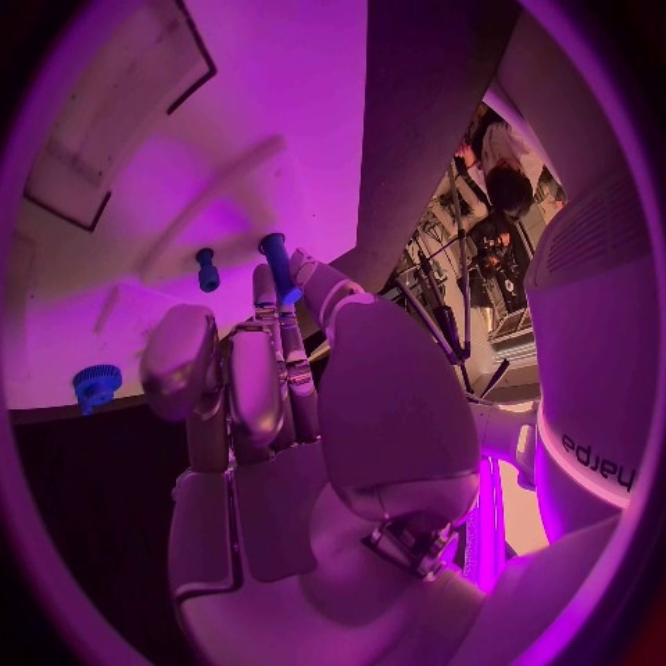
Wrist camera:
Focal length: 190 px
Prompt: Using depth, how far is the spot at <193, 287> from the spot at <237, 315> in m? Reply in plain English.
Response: From the spot at <193, 287> to the spot at <237, 315> it is 0.086m.

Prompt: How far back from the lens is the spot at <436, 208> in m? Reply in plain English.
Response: The estimated depth of the spot at <436, 208> from the camera is 2.228m.

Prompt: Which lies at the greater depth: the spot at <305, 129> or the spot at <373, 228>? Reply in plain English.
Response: Of the spot at <305, 129> and the spot at <373, 228>, the one sitting further away is the spot at <373, 228>.

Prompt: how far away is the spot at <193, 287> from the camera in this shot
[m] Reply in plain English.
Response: In this image, the depth of the spot at <193, 287> is roughly 0.120m.

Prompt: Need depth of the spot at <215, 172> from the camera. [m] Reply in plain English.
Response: The camera depth at the spot at <215, 172> is 0.068m.

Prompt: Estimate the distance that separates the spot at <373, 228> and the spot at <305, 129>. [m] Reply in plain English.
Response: A straight line from the spot at <373, 228> to the spot at <305, 129> would be 0.161m long.

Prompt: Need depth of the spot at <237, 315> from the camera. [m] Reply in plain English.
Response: The depth of the spot at <237, 315> is 0.205m.

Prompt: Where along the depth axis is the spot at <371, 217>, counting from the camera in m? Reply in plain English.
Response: The photo places the spot at <371, 217> at a depth of 0.194m.

